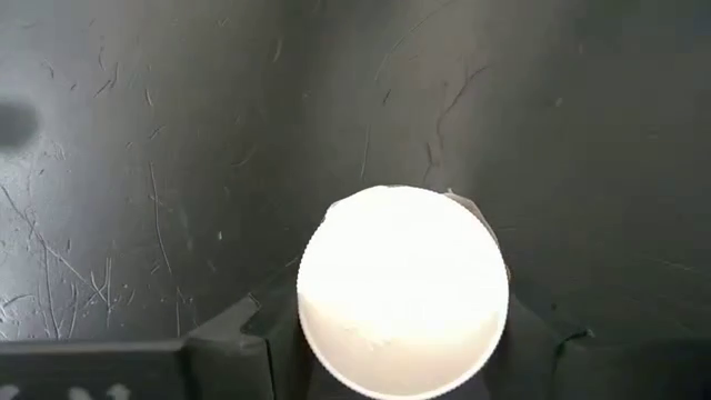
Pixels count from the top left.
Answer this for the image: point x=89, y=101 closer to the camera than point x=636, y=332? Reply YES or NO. NO
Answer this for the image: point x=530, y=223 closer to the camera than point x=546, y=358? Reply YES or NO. NO
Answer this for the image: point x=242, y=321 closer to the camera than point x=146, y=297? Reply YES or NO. YES
